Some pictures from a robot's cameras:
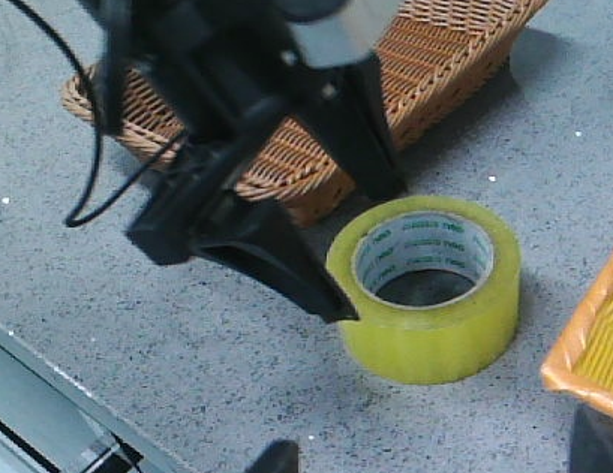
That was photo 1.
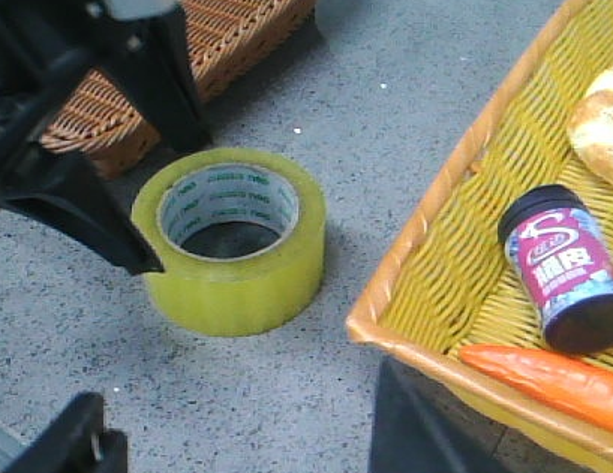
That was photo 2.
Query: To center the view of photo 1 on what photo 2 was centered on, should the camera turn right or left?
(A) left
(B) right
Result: (B) right
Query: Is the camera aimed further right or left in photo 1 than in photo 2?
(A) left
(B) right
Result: (A) left
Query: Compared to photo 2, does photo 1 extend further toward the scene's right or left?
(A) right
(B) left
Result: (B) left
